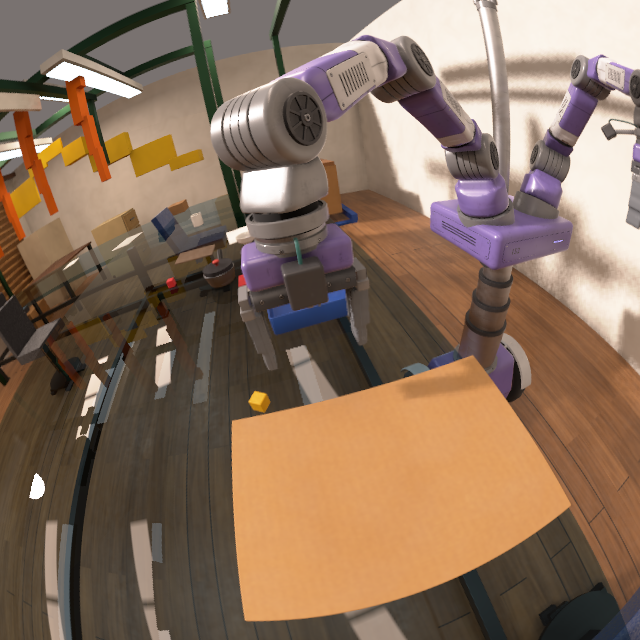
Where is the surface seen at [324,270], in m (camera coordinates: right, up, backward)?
(0.004, 0.042, -0.235)

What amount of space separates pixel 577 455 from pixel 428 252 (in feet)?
7.18

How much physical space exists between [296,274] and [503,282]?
80.1 cm

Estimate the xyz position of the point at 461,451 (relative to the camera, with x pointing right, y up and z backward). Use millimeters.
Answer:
(160, -149, -264)

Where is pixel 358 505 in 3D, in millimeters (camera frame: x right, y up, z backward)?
(40, -191, -242)

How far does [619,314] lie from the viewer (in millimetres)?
1106

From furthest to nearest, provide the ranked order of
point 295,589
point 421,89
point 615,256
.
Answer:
point 615,256
point 421,89
point 295,589

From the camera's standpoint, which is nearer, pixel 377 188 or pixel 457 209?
pixel 457 209

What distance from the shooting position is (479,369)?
1.140 feet

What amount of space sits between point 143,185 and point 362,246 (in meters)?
4.07

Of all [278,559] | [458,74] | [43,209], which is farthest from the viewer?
[43,209]

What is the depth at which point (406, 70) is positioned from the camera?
0.25 meters

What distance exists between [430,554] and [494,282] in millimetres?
790

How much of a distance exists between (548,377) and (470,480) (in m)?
1.54

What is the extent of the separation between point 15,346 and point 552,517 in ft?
10.52

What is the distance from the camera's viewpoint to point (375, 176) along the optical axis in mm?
4491

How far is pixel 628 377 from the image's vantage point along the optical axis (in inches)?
38.77

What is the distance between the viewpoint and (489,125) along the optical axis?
1727mm

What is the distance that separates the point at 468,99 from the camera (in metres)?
1.78

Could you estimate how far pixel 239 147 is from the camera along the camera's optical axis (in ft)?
0.54

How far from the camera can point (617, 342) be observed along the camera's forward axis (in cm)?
114.8

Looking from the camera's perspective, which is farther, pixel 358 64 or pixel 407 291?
pixel 407 291

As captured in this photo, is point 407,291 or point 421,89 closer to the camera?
point 421,89
